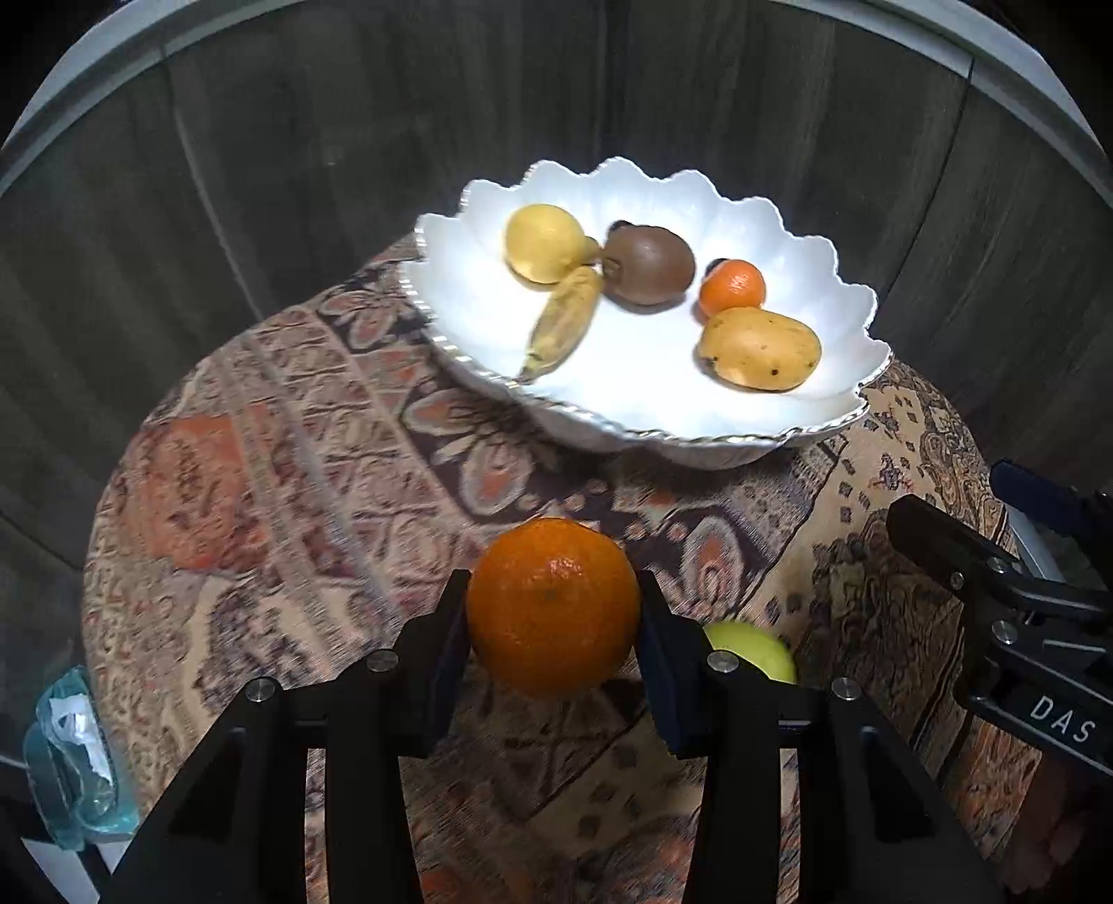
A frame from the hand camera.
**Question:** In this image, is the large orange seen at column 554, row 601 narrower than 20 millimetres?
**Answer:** nope

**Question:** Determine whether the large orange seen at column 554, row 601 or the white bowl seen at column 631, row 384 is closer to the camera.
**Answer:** the large orange

